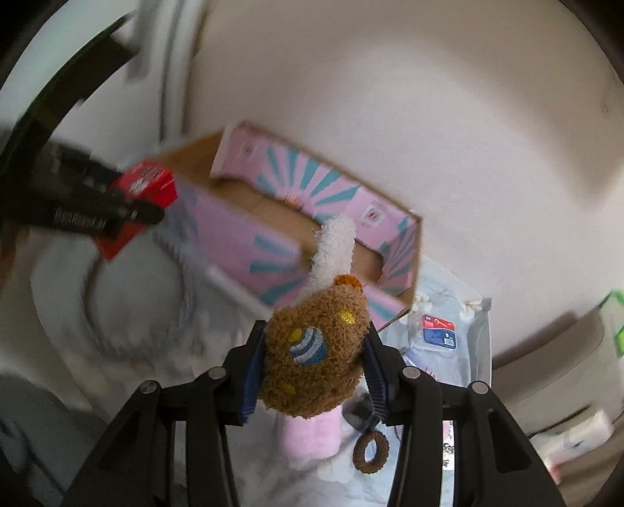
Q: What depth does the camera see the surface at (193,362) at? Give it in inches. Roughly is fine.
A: 8 inches
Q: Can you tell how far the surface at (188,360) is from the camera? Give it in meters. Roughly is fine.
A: 0.20 meters
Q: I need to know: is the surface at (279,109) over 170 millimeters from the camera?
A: yes
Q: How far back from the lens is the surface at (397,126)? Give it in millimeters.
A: 262 millimeters
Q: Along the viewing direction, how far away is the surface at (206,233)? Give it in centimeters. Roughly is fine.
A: 24 centimeters
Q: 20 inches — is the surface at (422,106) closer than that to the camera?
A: yes
